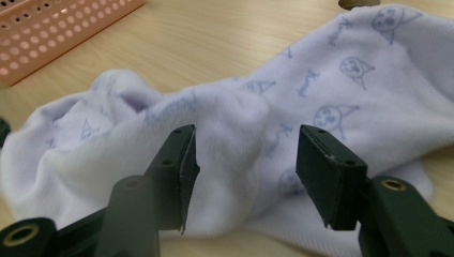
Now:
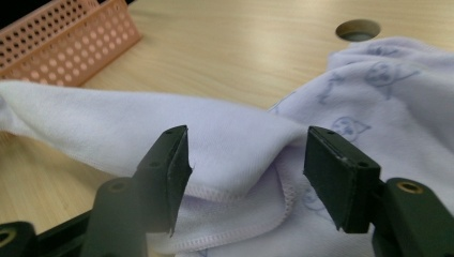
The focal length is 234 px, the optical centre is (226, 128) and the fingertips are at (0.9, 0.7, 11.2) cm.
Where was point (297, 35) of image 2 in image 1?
[299, 4]
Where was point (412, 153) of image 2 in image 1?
[411, 91]
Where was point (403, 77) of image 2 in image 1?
[407, 20]
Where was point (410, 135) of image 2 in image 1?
[408, 77]
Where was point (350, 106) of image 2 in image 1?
[357, 48]
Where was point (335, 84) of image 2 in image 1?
[344, 27]
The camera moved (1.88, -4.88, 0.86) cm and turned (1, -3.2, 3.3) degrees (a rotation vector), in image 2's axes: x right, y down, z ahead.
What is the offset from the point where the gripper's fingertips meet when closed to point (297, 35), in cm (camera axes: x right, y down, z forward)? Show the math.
In image 1: (299, 4)
Lens distortion: small
With the camera's turn undone = (299, 4) rotated by (-1, 3.2, -3.3) degrees = (306, 3)
Shift in y = 3 - 35 = -32 px
Pixels from centre = 3 - 128 = -125 px
Depth = (focal length * move down - pixels from centre * move ahead) / shift = (234 * (-4.88) - (-125) * 0.86) / (-32) = (-1141.92 - (-107.5)) / (-32) = -1034.42 / (-32) = 32.3 cm
Right of the camera = (x - centre x) * depth / focal length = (297 - 226) * 32.3 / 234 = 9.8 cm
Down from the camera = (y - centre y) * depth / focal length = (35 - 128) * 32.3 / 234 = -12.8 cm
From the fingertips = (right, down, depth) - fingertips = (9.8, -12.8, 32.3) - (0.9, 0.7, 11.2) = (8.9, -13.5, 21.1) cm
Between the fingers? no
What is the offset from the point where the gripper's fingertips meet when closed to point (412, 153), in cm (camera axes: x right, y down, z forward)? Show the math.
In image 1: (411, 91)
Lens distortion: small
With the camera's turn undone = (411, 91) rotated by (-1, 3.2, -3.3) degrees = (430, 82)
Shift in y = 82 - 153 = -71 px
Pixels from centre = 82 - 128 = -46 px
Depth = (focal length * move down - pixels from centre * move ahead) / shift = (234 * (-4.88) - (-46) * 0.86) / (-71) = (-1141.92 - (-39.56)) / (-71) = -1102.36 / (-71) = 15.5 cm
Right of the camera: about 12.5 cm
Down from the camera: about 1.7 cm
From the fingertips = (right, down, depth) - fingertips = (12.5, 1.7, 15.5) - (0.9, 0.7, 11.2) = (11.6, 1.0, 4.3) cm
Between the fingers? no
